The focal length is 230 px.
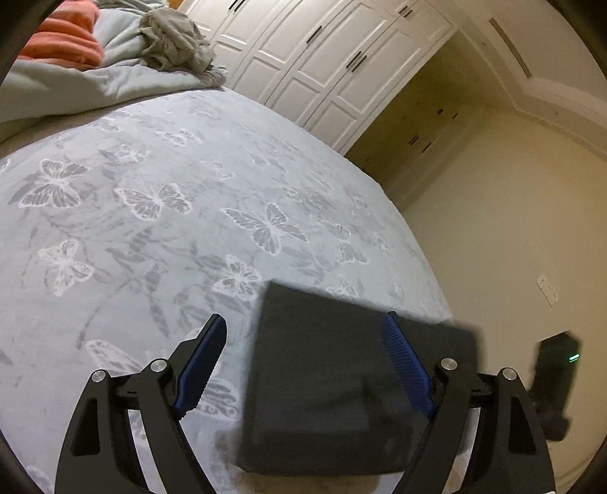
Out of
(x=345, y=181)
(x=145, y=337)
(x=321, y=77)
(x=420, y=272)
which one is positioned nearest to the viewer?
(x=145, y=337)

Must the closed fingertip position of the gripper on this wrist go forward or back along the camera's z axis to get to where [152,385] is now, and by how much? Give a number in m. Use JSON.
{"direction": "back", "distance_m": 0.065}

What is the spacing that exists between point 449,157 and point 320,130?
1.866 meters

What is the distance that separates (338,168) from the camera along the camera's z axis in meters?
1.107

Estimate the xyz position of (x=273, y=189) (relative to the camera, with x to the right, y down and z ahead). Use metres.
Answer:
(-0.073, -0.154, 0.538)

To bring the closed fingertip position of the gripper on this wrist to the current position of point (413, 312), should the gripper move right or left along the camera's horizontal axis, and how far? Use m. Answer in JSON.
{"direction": "right", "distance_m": 0.277}

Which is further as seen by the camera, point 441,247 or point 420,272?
point 441,247

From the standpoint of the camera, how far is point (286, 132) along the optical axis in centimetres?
105.3

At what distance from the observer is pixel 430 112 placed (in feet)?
10.567

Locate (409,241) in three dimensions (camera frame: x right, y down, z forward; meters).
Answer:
(0.489, -0.063, 1.009)

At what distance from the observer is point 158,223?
0.271 meters

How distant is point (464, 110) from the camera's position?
8.028 ft

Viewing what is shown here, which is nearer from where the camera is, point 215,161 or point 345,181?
point 215,161

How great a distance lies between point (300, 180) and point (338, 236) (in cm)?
23.1

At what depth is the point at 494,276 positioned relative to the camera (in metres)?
1.480

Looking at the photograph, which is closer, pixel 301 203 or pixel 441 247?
pixel 301 203

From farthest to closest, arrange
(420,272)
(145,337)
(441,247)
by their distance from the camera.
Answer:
(441,247) > (420,272) > (145,337)

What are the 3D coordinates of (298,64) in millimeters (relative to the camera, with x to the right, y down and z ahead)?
(-51, -1676, 1567)

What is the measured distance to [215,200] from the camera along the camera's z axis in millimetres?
383

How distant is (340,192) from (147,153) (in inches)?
25.86

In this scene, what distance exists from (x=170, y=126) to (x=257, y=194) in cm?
31.7

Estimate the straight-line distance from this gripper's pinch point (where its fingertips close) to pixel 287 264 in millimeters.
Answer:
252

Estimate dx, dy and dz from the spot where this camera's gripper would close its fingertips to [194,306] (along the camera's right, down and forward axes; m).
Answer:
(-0.120, 0.021, 0.102)

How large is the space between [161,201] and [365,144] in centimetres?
432.7

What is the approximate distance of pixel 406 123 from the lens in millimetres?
3585

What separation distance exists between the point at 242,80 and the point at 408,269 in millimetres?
2101

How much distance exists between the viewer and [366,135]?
3.798 metres
